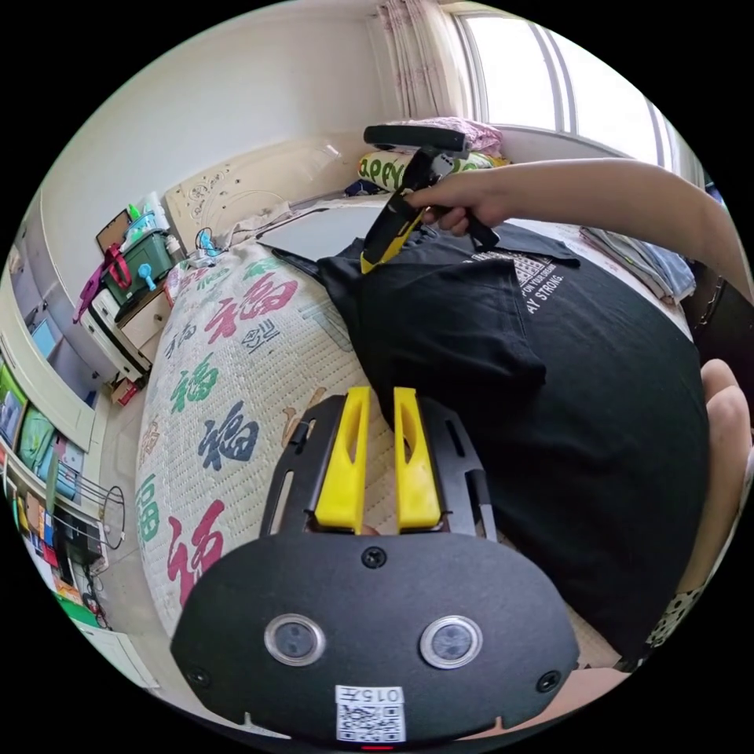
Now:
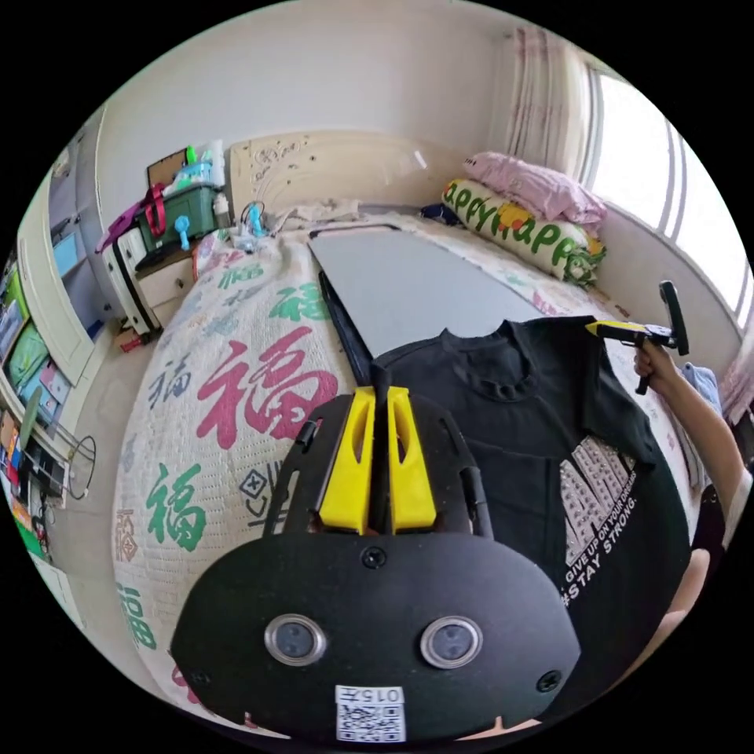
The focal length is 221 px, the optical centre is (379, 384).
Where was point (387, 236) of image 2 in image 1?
[321, 215]
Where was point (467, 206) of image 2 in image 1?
[381, 173]
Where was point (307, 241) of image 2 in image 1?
[256, 241]
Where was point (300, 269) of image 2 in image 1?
[256, 253]
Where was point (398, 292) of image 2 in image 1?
[327, 235]
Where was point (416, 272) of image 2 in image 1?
[340, 224]
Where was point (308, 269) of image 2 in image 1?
[262, 251]
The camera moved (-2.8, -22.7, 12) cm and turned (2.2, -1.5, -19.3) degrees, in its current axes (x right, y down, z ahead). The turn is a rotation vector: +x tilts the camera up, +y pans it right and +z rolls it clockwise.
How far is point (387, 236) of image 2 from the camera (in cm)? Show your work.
Match in image 1: (321, 215)
Lens distortion: too large to triangulate
Depth by eye: about 76.1 cm
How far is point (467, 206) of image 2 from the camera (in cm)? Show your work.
Match in image 1: (381, 173)
Lens distortion: too large to triangulate
Depth by eye: about 104.7 cm
